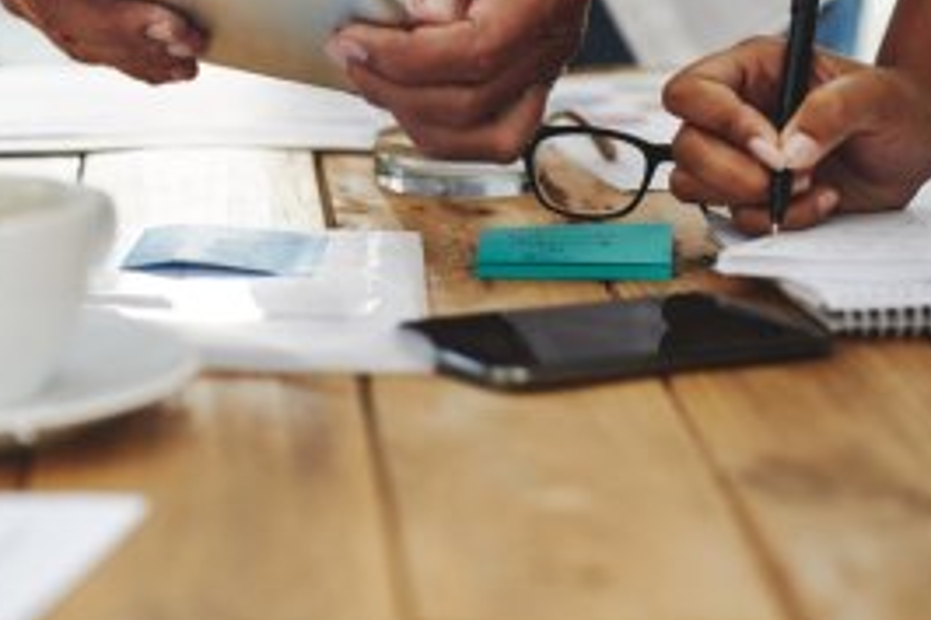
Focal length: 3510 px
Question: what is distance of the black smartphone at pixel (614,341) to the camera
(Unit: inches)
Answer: 45.3 in.

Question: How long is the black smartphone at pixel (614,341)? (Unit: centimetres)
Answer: It measures roughly 13.7 cm.

